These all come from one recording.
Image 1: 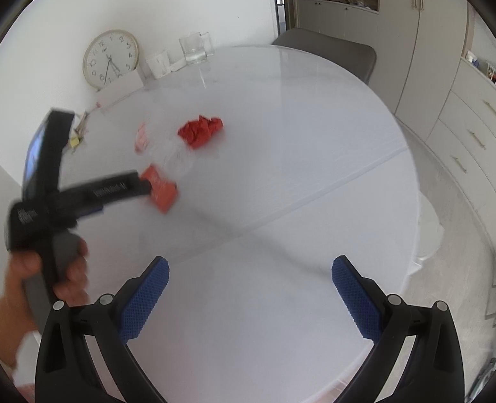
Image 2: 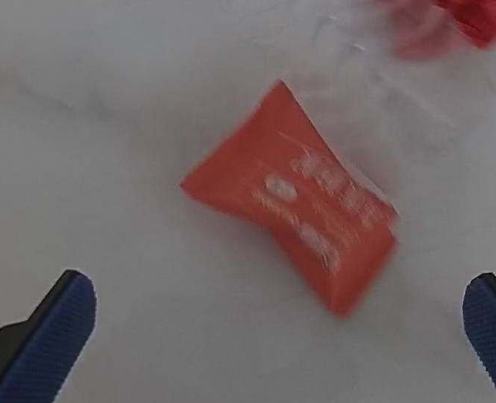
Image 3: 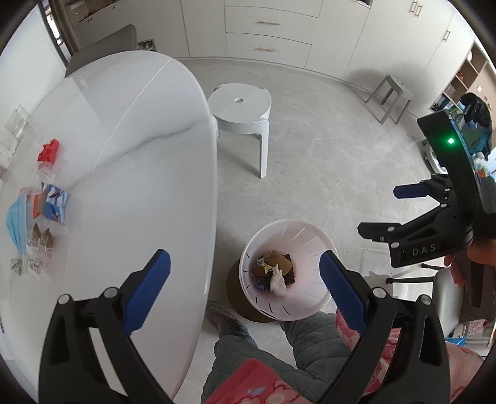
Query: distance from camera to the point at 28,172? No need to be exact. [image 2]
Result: about 7 inches
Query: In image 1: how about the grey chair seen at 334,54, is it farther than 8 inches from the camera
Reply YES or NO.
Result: YES
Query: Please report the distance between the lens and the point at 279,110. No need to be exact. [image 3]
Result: about 51 inches
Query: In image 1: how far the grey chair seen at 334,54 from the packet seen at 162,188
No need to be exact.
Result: about 26 inches
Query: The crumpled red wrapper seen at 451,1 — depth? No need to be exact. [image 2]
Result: about 7 inches
